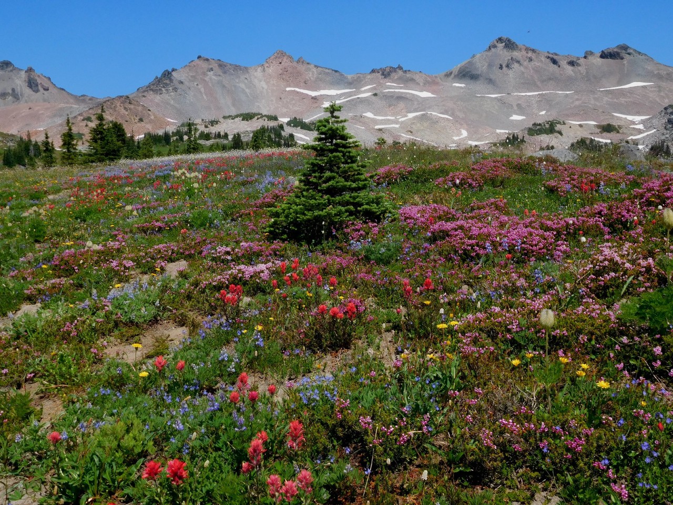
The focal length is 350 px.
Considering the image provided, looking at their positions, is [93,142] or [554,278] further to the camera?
[93,142]

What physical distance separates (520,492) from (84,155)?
84195mm

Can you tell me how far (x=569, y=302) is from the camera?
16.2ft

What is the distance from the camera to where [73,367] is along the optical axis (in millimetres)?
4664

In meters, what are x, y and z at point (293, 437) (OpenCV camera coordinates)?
(-0.38, 1.64, 3.12)

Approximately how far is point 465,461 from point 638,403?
1.76 metres

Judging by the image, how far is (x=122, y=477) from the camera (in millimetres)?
3102

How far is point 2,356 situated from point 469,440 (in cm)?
605

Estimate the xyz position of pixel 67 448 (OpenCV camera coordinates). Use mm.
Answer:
(-2524, 1843, 3307)

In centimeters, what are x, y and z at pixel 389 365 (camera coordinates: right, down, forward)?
(71, 152, 474)

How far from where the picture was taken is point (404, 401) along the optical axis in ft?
12.3

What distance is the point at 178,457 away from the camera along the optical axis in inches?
128

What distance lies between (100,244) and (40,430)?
6758 millimetres

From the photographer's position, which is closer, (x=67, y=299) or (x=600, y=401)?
(x=600, y=401)

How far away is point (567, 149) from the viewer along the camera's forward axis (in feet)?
60.8

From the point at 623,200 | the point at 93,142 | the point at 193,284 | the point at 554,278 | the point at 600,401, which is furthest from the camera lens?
the point at 93,142

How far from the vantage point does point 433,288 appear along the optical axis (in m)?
6.29

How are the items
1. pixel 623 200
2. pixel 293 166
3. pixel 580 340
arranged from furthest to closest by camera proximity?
pixel 293 166 > pixel 623 200 > pixel 580 340

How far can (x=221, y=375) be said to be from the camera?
4668 millimetres

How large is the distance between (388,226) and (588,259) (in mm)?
4374

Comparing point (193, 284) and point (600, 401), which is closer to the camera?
point (600, 401)

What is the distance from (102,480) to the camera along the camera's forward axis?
3.06 meters

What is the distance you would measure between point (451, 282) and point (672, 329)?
118 inches
